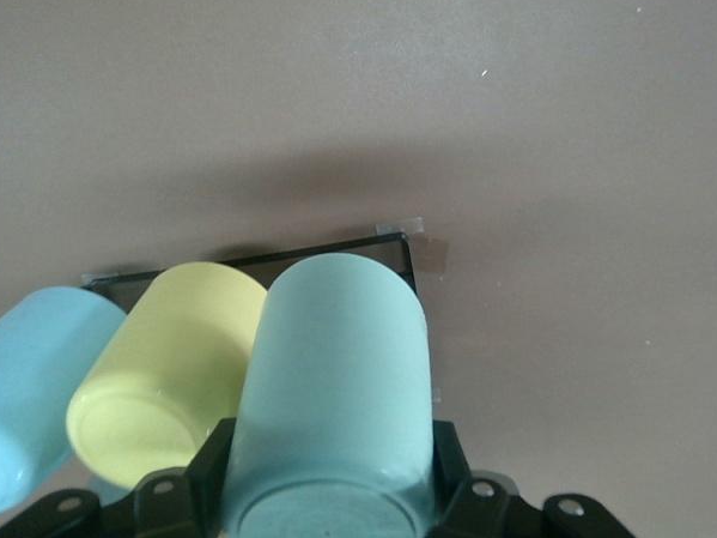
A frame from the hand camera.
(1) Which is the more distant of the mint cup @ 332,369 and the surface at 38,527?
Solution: mint cup @ 332,369
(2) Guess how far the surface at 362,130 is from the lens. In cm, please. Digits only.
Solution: 28.0
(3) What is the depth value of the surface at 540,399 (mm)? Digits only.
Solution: 338
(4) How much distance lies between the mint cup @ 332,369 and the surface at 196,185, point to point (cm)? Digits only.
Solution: 20.7
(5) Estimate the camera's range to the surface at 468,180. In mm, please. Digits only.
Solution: 287
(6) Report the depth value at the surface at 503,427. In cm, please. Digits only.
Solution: 34.8
